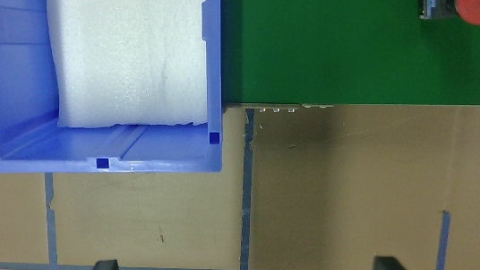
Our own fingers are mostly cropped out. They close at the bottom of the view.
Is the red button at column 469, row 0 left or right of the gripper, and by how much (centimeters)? 18.2 centimeters to the right
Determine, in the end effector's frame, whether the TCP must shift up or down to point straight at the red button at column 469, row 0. up
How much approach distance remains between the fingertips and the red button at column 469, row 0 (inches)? 6.7 inches
